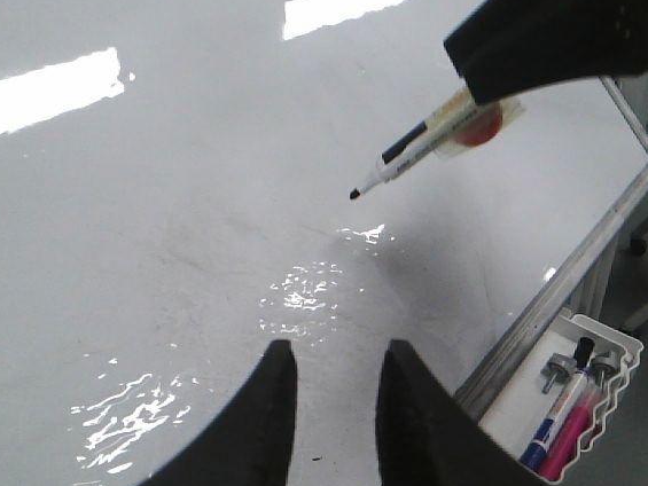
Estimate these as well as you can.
- Roughly how far is the point at (x=239, y=45) from the marker at (x=413, y=150) in the actual scene? No need to be exact. If something is missing from the image, reply 'can't see it'.
- 5 inches.
- Of the point at (x=86, y=443) and the point at (x=134, y=5), which has the smaller depth?
- The point at (x=86, y=443).
- Can you see a whiteboard? Return a boolean.
- True
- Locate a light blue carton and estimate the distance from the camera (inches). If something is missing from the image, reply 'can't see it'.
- can't see it
- Check: the point at (x=232, y=187) nearer than 27 inches to camera? Return a boolean.
- True
